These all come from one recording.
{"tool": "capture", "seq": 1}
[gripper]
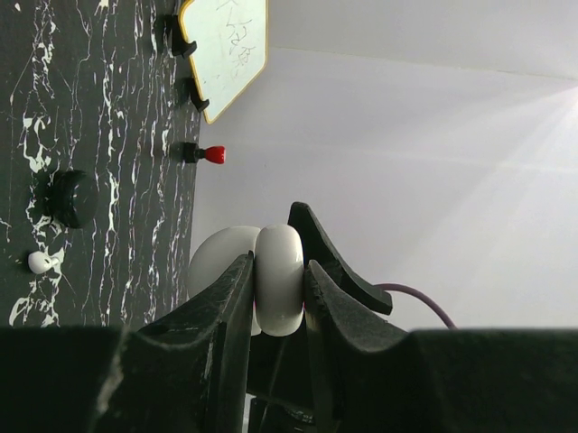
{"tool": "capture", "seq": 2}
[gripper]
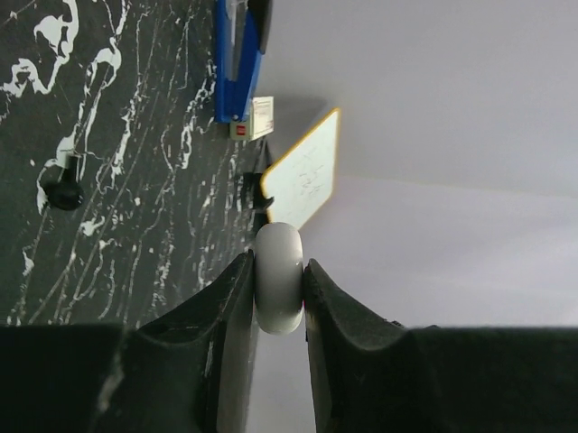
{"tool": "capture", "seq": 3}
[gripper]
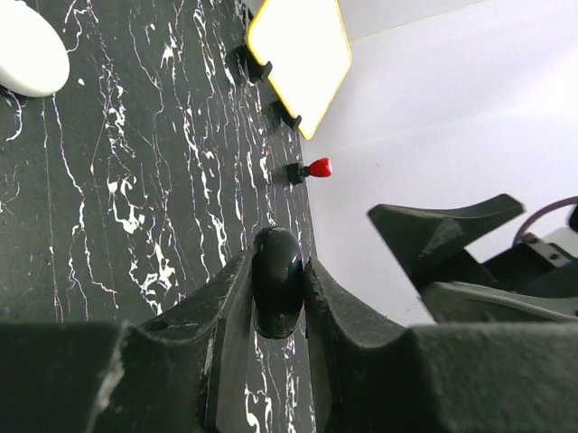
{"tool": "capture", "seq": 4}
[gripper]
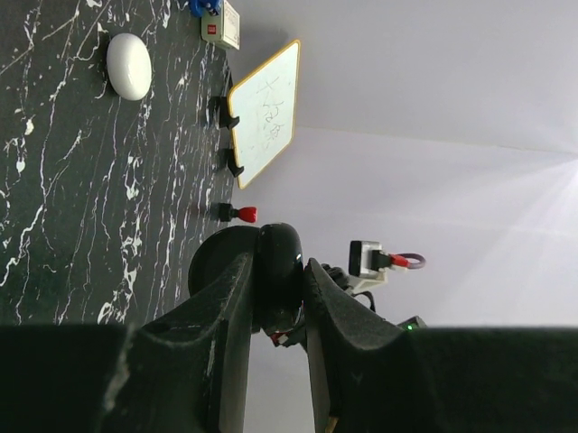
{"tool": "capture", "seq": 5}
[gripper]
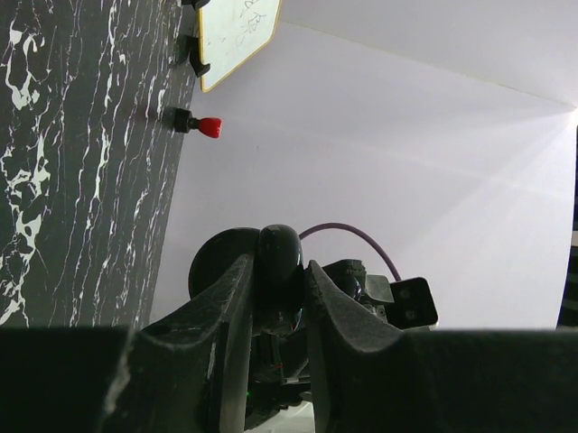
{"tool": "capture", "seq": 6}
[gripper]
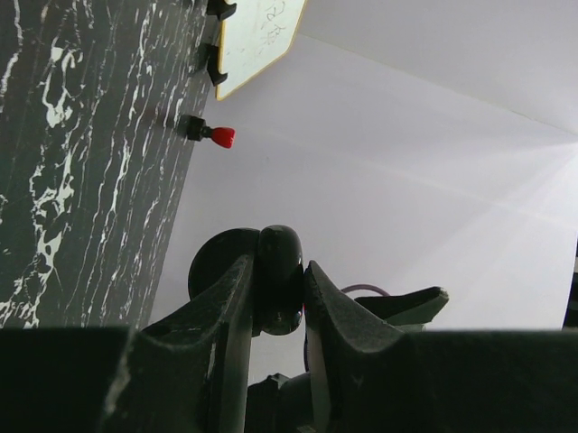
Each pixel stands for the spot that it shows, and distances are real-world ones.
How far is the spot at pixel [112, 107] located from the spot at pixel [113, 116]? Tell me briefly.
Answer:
Roughly 0.8 cm.
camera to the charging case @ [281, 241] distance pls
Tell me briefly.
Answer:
14.2 cm from the camera.
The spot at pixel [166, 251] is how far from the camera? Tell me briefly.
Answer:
Approximately 72.4 cm.
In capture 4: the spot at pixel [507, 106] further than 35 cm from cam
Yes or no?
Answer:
yes
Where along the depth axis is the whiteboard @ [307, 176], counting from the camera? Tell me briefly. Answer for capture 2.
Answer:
71.1 cm or so.
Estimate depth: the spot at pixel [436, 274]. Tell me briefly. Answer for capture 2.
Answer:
84.1 cm or so.
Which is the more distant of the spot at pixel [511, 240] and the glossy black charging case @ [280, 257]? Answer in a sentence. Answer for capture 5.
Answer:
I think the spot at pixel [511, 240].
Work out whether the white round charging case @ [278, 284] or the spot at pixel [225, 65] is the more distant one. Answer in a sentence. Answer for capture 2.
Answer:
The more distant is the spot at pixel [225, 65].
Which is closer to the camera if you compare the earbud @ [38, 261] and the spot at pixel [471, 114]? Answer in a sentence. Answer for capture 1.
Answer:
The earbud @ [38, 261] is closer.
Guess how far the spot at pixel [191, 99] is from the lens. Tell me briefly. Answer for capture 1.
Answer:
Estimated at 68.3 cm.
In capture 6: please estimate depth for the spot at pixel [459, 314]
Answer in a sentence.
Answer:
The depth is 81.3 cm.
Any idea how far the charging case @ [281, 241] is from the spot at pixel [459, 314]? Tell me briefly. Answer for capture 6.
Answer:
Best guess: 81.4 cm.
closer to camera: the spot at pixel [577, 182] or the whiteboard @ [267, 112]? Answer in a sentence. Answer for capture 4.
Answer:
The whiteboard @ [267, 112] sits closer.
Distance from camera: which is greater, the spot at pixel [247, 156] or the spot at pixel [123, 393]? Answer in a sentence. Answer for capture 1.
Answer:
The spot at pixel [247, 156] lies farther out.
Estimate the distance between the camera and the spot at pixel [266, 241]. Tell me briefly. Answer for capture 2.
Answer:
14.4 cm.
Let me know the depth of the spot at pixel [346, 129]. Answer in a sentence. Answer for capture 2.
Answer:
It's roughly 71.8 cm from the lens.
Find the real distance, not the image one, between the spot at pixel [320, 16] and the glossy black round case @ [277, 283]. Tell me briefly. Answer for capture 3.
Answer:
60.8 cm or so.
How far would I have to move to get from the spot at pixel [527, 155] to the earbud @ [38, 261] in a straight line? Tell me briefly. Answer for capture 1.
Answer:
Roughly 99.3 cm.
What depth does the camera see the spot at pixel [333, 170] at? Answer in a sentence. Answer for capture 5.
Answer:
It's 79.9 cm away.
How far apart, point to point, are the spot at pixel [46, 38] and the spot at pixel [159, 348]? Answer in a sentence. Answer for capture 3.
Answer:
That's roughly 23.0 cm.
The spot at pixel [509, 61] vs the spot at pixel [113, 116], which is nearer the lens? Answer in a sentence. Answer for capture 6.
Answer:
It's the spot at pixel [113, 116].
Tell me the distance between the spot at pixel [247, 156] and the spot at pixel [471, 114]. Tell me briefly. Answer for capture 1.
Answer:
Straight line: 55.8 cm.
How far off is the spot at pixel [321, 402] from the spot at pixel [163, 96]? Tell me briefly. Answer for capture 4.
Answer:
Roughly 37.8 cm in a straight line.
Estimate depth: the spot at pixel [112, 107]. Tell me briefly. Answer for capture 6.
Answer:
Estimated at 25.3 cm.
